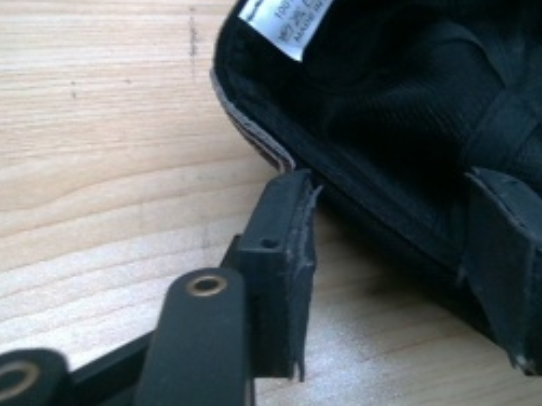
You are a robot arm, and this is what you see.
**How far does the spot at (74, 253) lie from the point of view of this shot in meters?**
0.150 m

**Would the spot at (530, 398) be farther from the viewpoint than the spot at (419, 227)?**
yes

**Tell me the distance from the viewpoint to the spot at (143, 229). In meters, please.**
0.153 m

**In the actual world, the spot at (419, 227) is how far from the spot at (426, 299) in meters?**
0.045 m

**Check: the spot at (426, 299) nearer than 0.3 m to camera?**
yes

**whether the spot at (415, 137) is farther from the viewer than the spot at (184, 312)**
yes

